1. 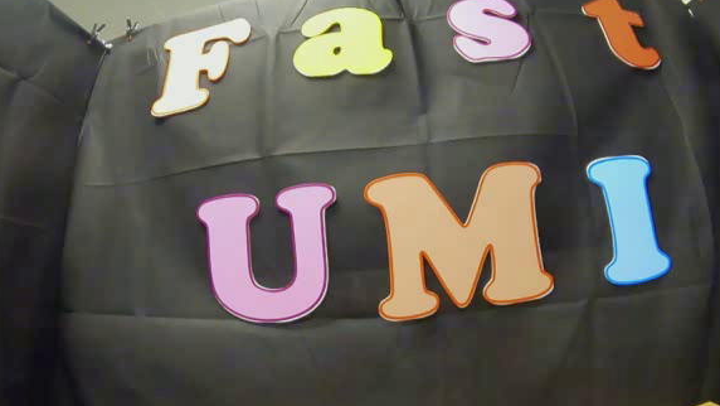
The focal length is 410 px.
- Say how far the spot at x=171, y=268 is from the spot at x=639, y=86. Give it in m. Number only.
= 1.131
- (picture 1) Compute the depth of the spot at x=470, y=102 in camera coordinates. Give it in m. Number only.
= 0.771
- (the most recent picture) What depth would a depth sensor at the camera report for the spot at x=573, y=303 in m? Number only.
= 0.637
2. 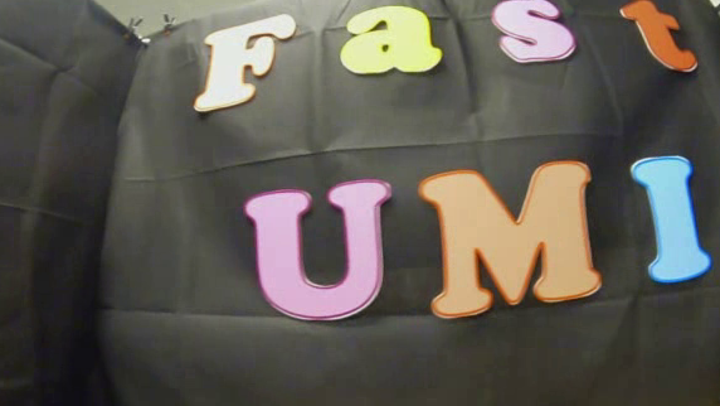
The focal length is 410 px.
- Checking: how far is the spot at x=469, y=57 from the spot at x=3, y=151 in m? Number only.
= 0.995
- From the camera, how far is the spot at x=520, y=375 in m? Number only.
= 0.615
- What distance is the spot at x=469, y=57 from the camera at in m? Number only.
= 0.815
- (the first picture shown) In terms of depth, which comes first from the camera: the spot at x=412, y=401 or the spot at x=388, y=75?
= spot at x=412, y=401
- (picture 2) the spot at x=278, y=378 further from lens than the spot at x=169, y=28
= No
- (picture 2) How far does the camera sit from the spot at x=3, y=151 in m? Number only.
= 0.534
